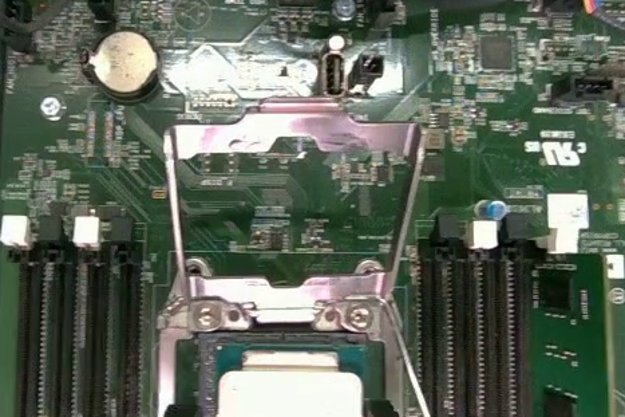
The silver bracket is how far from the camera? 16cm.
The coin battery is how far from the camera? 17cm.
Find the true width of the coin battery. 2cm.
